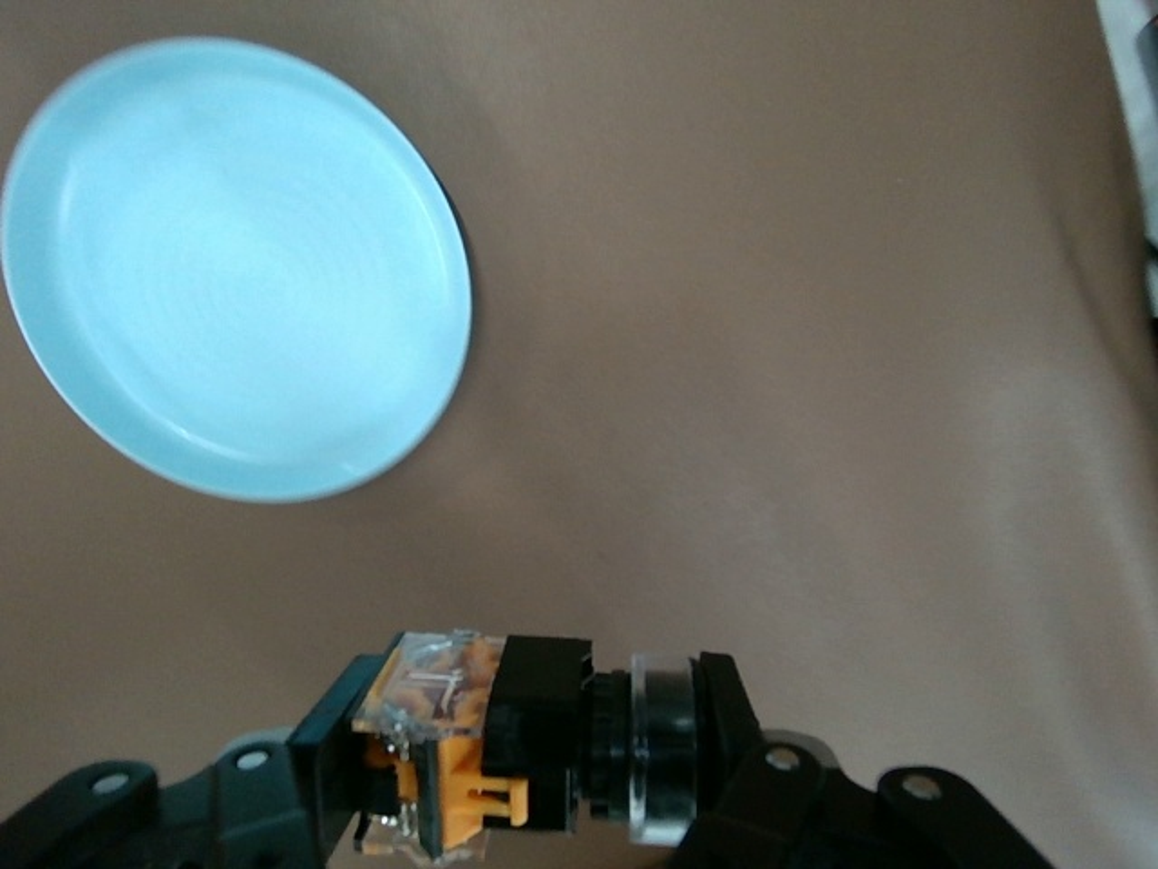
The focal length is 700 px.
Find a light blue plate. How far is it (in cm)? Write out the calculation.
Position in the image: (239, 279)
Edge pixels: (85, 420), (386, 117)
Size in pixels = √((386 − 85)² + (420 − 117)²) = 427 px
Real size ≈ 18.4 cm
Depth = focal length × real size / size in pixels = 700 × 18.4 / 427 = 30.2 cm
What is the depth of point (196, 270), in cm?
29.7
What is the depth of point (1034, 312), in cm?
33.6
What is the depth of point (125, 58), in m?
0.257
